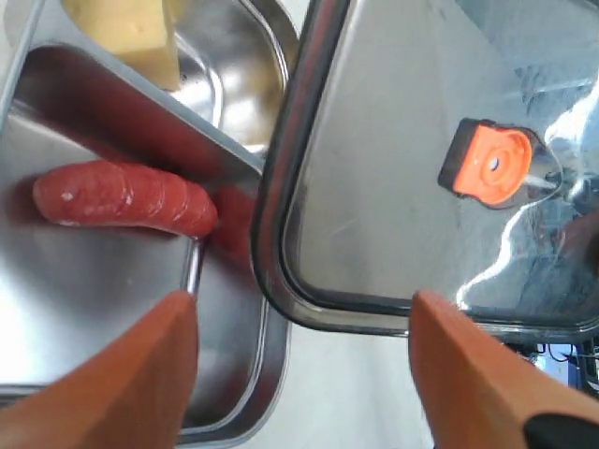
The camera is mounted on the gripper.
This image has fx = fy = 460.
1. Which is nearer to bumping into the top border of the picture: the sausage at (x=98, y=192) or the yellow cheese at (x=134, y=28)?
The yellow cheese
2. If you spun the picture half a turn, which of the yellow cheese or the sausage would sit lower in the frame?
The yellow cheese
